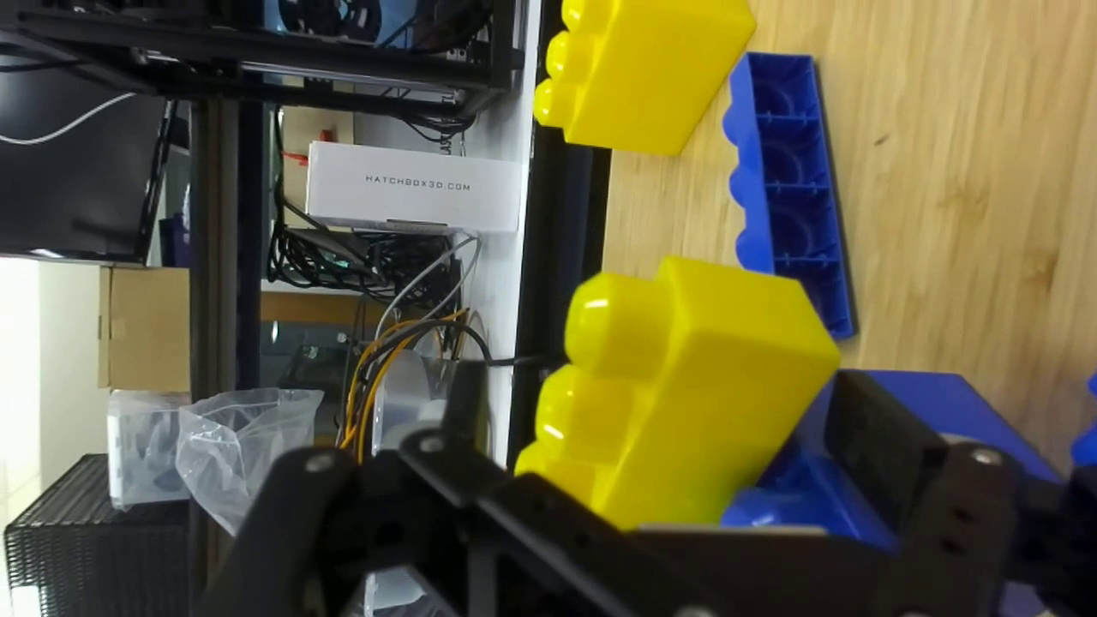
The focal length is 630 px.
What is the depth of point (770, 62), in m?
0.29
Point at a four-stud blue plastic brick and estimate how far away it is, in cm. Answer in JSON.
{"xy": [790, 245], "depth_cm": 27.1}
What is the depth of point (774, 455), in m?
0.17
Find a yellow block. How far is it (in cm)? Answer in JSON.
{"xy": [703, 352], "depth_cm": 15.4}
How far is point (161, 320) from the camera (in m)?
1.14
